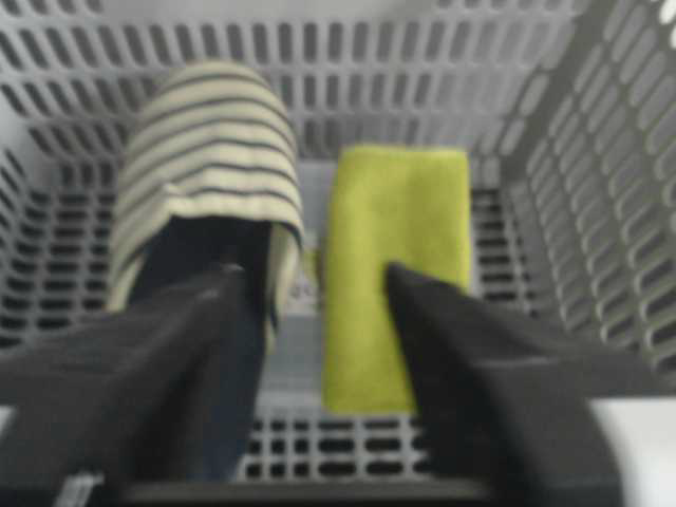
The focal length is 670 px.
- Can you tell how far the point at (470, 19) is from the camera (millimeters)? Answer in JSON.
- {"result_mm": 396}
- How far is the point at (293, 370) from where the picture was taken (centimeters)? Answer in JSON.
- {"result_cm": 37.4}
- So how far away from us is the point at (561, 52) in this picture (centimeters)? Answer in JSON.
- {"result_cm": 42.0}
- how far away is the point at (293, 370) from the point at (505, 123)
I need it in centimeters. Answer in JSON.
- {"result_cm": 23.8}
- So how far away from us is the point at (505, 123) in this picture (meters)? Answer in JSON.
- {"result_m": 0.478}
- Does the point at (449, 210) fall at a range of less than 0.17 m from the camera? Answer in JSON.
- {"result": false}
